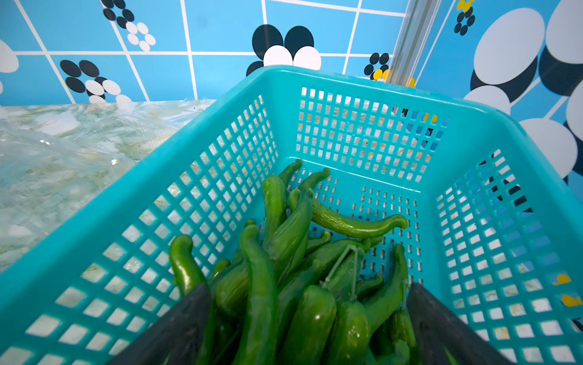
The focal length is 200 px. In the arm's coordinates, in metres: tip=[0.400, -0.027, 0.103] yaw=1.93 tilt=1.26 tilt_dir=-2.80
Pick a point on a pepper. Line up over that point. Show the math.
Pepper: pixel (367, 286)
Spot straight below the gripper: (293, 337)
Gap right in the picture: about 0.056 m
Gap up in the picture: about 0.028 m
Picture right, in the arm's axes = (cos(yaw), sin(yaw)) = (cos(1.93), sin(1.93)) = (-0.352, 0.936)
Picture up, in the arm's axes = (-sin(yaw), cos(yaw)) = (-0.936, -0.352)
Move = gap right * picture right + gap up * picture up = 0.056 * (-0.352, 0.936) + 0.028 * (-0.936, -0.352) = (-0.046, 0.043) m
New position = tip + move = (0.400, -0.027) + (-0.046, 0.043) = (0.354, 0.016) m
Distance to move = sqrt((-0.046)^2 + 0.043^2) = 0.063 m
Lined up already (within 0.02 m)? 0.063 >= 0.02, so no
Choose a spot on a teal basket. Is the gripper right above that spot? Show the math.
Teal basket: pixel (426, 156)
Spot straight below the gripper: (293, 337)
Gap right in the picture: about 0.148 m
Gap up in the picture: about 0.159 m
Picture right, in the arm's axes = (cos(yaw), sin(yaw)) = (cos(1.93), sin(1.93)) = (-0.352, 0.936)
Picture up, in the arm's axes = (-sin(yaw), cos(yaw)) = (-0.936, -0.352)
Move = gap right * picture right + gap up * picture up = 0.148 * (-0.352, 0.936) + 0.159 * (-0.936, -0.352) = (-0.201, 0.083) m
New position = tip + move = (0.400, -0.027) + (-0.201, 0.083) = (0.199, 0.056) m
Distance to move = sqrt((-0.201)^2 + 0.083^2) = 0.217 m
Lined up (within 0.02 m)? 0.217 >= 0.02, so no
